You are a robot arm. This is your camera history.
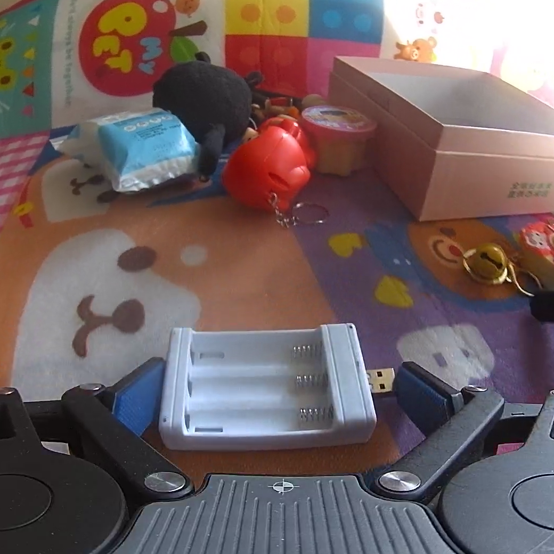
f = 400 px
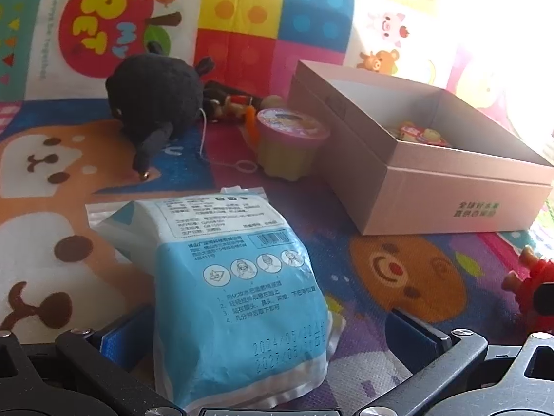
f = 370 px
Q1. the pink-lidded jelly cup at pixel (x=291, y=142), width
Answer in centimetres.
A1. 4.5

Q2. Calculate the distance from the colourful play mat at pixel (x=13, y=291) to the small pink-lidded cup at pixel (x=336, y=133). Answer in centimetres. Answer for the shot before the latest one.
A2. 22.8

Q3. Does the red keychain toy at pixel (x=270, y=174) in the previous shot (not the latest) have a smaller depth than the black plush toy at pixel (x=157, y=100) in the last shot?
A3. yes

